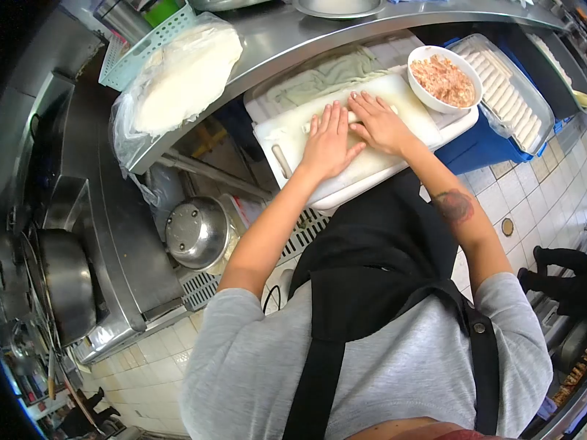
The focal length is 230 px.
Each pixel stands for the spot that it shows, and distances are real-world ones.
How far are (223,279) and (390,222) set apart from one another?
1.287ft

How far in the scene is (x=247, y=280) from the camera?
0.328 meters

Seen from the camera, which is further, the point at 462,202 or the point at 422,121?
the point at 422,121

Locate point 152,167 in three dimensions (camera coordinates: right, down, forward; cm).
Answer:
(-69.2, -25.7, 93.0)

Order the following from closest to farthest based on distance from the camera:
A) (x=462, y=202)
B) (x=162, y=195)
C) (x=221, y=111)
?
(x=462, y=202), (x=162, y=195), (x=221, y=111)

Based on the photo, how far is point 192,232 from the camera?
626 millimetres

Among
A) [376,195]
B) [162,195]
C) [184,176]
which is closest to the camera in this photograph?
[376,195]

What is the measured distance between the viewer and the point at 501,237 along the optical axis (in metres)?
0.951

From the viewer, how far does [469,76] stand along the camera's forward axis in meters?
0.335

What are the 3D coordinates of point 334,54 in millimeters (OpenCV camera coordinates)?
(84, -410, 444)

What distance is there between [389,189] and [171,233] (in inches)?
25.32

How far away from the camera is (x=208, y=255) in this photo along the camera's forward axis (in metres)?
0.655

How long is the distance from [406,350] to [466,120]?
21.77 inches

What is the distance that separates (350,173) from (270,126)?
0.201 meters

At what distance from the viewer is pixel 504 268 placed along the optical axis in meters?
0.220

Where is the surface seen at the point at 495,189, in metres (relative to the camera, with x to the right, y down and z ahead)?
(1.206, -0.212, 0.956)

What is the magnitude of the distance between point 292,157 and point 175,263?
89.6cm

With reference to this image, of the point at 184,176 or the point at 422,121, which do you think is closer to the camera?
the point at 422,121

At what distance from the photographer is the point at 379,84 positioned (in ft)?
1.412

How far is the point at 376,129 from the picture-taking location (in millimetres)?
377

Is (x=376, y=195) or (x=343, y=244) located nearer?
(x=343, y=244)

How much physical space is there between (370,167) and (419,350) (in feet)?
1.169

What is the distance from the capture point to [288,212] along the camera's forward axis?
36.8 cm
